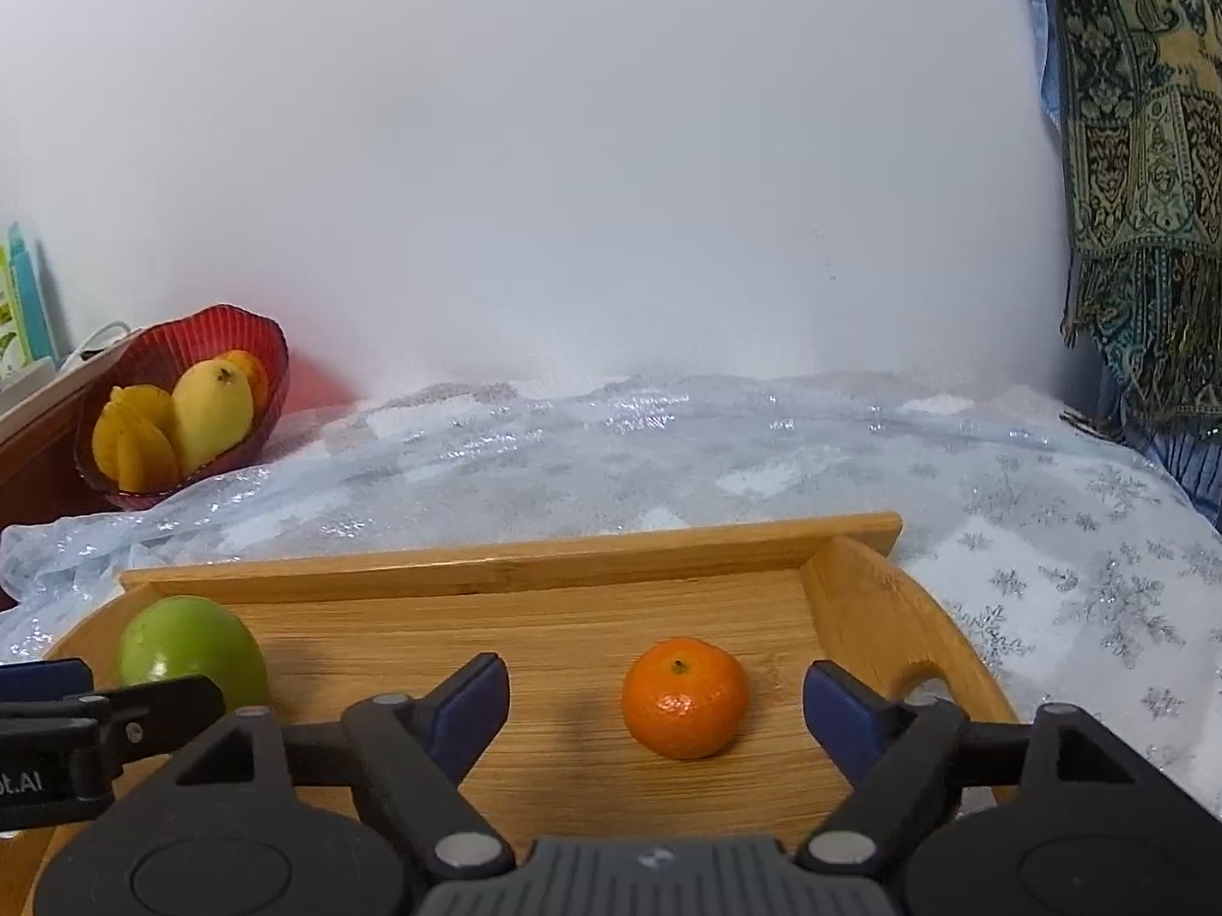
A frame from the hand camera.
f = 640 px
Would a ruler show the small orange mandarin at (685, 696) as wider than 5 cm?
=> No.
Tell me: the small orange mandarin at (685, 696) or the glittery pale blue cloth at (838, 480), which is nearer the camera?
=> small orange mandarin
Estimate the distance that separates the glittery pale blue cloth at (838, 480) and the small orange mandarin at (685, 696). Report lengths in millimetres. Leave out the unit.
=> 200
